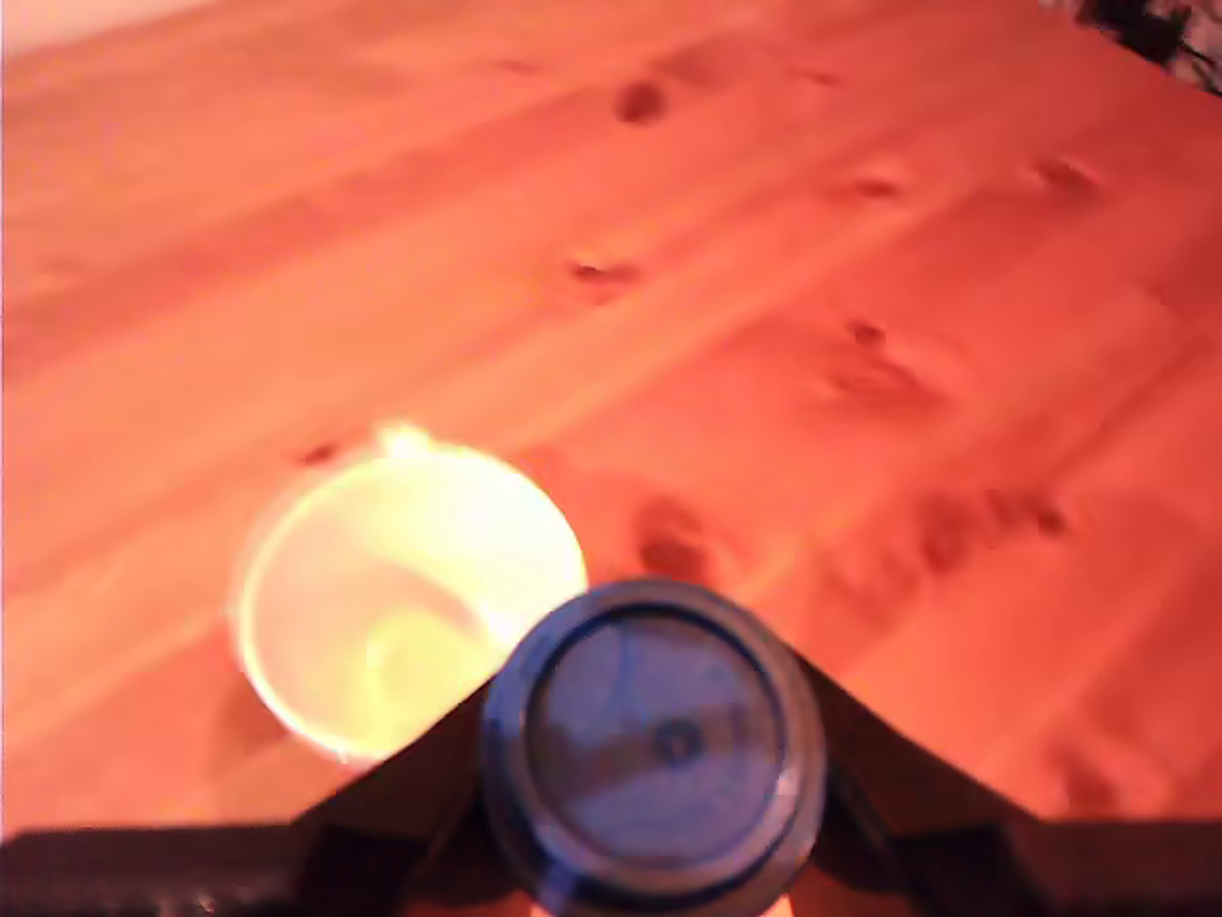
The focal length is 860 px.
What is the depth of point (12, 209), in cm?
40.4
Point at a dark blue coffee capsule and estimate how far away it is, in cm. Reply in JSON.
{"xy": [655, 755], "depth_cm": 8.6}
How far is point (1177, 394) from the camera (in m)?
0.386
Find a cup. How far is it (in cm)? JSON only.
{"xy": [401, 574], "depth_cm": 26.5}
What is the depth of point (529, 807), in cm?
8.1
